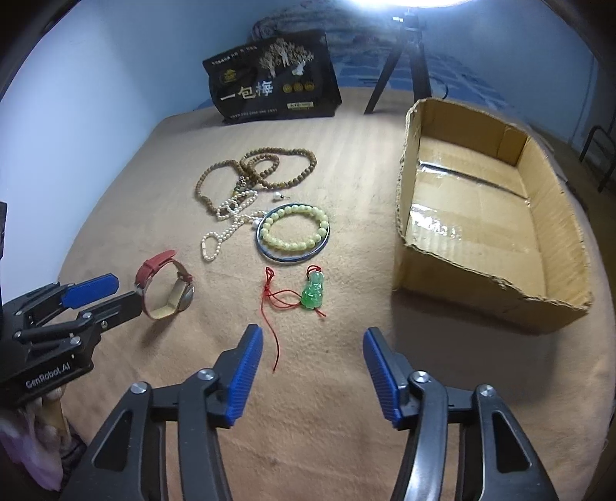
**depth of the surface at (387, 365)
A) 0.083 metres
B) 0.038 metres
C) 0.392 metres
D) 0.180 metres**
A)

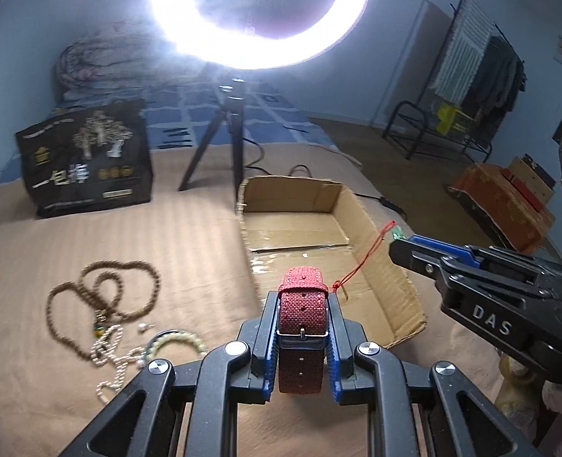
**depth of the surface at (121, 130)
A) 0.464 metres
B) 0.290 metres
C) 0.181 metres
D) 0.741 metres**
B)

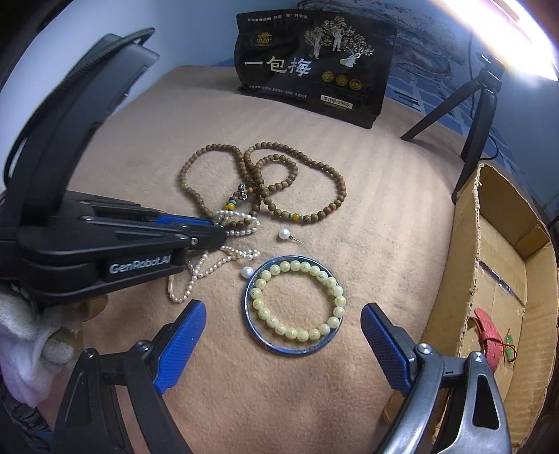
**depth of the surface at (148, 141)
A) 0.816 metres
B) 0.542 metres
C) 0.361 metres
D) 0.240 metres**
D)

